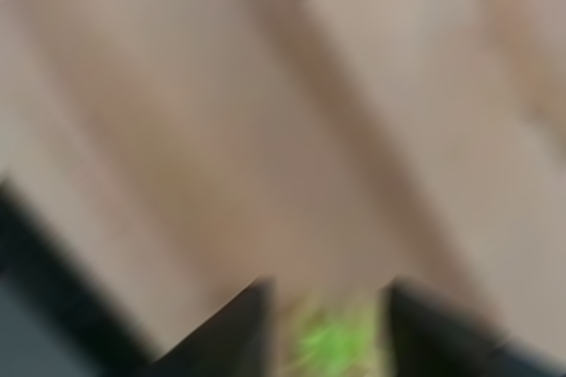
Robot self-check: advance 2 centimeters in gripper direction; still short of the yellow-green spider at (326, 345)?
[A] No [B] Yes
[B]
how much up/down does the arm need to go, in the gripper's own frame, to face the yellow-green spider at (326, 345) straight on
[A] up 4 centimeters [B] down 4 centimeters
[B]
